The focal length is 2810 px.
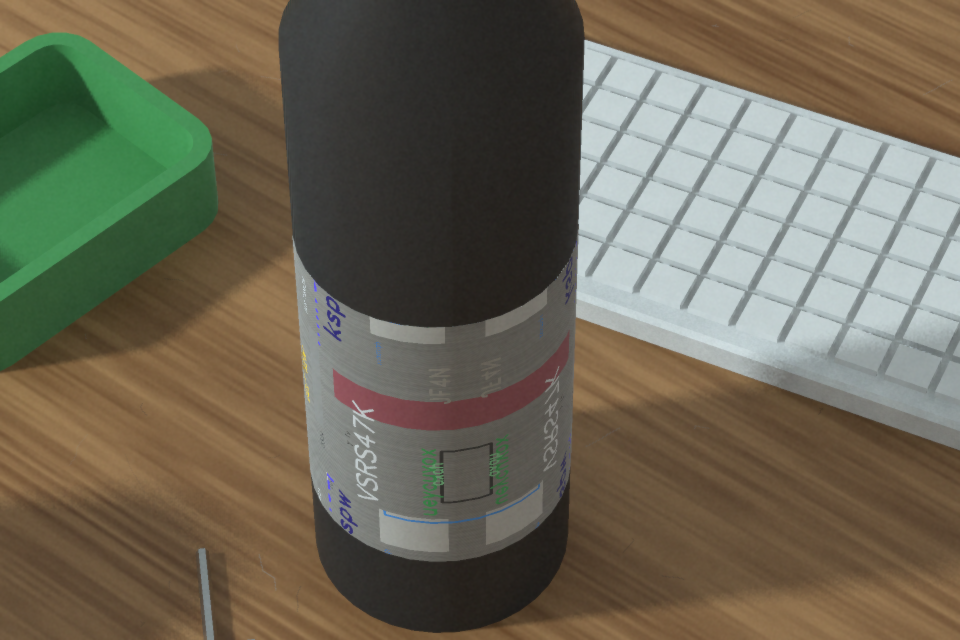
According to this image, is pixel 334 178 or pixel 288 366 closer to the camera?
pixel 334 178

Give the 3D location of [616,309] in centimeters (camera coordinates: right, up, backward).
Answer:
(5.0, 0.4, -103.2)

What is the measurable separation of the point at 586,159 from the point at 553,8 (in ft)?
0.95

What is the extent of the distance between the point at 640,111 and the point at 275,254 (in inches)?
6.04

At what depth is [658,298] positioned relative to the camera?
103.1cm

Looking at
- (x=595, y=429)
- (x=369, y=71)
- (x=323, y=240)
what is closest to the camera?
(x=369, y=71)

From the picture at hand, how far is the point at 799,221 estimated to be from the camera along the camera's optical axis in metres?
1.06

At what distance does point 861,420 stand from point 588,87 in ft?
0.60

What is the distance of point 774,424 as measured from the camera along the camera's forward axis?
1012mm

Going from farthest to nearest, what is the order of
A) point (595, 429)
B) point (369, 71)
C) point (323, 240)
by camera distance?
point (595, 429) > point (323, 240) > point (369, 71)

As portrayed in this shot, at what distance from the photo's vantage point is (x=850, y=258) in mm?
1043

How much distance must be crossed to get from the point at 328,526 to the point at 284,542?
4.0 centimetres

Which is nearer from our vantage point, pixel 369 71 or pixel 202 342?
pixel 369 71

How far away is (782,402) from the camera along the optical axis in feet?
3.34

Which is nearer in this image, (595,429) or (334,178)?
(334,178)

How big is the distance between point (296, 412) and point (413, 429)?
0.15 metres

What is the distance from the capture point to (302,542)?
97.7 centimetres

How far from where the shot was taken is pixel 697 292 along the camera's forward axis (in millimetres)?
1032

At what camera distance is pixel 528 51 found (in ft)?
2.56

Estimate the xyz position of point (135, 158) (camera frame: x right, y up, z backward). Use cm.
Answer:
(-13.5, 6.3, -109.9)

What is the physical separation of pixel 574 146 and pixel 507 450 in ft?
0.38

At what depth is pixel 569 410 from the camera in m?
0.92

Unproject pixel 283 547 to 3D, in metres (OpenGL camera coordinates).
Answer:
(-0.068, -0.079, -0.976)
